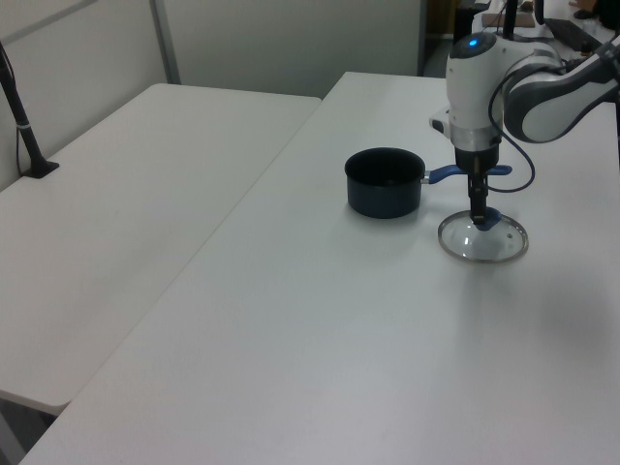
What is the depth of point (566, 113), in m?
0.83
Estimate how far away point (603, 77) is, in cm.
80.5
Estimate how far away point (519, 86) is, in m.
0.86
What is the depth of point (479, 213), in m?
1.06
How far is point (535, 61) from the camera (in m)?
0.88
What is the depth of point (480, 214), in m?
1.06
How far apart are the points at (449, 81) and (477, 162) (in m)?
0.16
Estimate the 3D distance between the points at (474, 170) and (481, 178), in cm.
2.3
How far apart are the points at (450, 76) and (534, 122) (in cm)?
15.4
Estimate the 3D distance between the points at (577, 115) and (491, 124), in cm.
14.7
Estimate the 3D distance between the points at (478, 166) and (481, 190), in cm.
4.3
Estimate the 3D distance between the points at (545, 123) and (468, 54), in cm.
15.6
